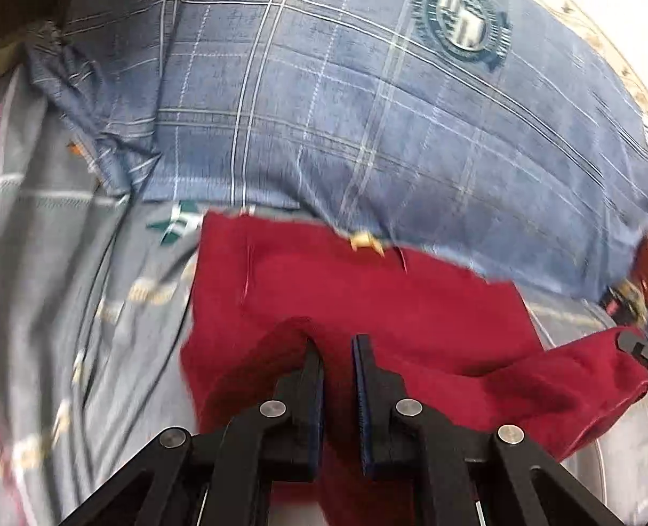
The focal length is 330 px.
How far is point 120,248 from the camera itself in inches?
11.79

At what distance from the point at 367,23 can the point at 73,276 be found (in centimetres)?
43.7

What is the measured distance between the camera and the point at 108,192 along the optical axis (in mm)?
304

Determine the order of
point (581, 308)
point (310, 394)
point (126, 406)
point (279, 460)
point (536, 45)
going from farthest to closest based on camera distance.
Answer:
point (581, 308) → point (536, 45) → point (126, 406) → point (310, 394) → point (279, 460)

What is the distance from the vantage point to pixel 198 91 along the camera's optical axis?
1.142 feet

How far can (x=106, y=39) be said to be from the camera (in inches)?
10.99

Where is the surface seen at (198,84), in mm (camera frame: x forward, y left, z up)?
(345, 156, 218)

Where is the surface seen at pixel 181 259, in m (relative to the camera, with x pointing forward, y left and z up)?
(0.310, 0.142, 0.003)

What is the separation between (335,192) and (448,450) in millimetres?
395

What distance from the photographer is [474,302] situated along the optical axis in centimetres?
37.0

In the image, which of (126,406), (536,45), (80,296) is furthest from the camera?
(536,45)

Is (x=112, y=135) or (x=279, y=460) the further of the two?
(x=112, y=135)

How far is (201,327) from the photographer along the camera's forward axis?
10.04 inches

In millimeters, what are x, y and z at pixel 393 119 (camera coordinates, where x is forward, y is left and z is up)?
(400, -90, 188)

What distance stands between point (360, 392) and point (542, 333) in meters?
0.496

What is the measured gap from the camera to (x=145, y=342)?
0.798 feet

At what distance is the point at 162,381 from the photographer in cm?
23.0

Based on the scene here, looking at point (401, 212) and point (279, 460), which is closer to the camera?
point (279, 460)

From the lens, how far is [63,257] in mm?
230

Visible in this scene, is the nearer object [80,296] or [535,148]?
[80,296]

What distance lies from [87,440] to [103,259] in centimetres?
17.8

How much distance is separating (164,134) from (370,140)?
264 millimetres

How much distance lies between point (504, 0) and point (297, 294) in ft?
1.702
